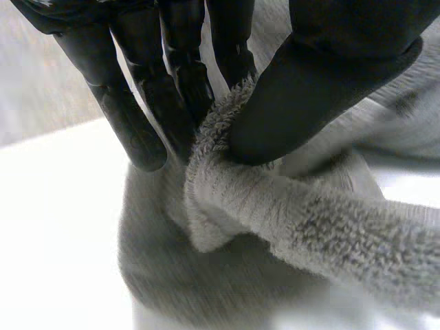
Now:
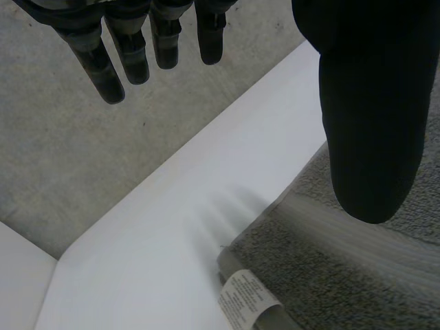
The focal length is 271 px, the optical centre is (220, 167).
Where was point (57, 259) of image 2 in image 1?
out of view
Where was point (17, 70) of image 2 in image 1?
out of view
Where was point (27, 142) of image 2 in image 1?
out of view
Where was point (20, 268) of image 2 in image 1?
out of view
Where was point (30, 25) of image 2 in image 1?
out of view
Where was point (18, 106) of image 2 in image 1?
out of view
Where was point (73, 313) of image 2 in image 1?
out of view
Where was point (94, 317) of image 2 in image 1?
out of view
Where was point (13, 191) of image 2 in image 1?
out of view
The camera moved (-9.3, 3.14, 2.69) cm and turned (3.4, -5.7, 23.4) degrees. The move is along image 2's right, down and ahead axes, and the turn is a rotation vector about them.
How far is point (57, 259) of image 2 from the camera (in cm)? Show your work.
Same point in image 1: out of view, so can't triangulate
Depth by eye ≈ 62.4 cm
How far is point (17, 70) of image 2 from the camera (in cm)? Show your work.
Same point in image 1: out of view, so can't triangulate
Depth by eye ≈ 51.8 cm
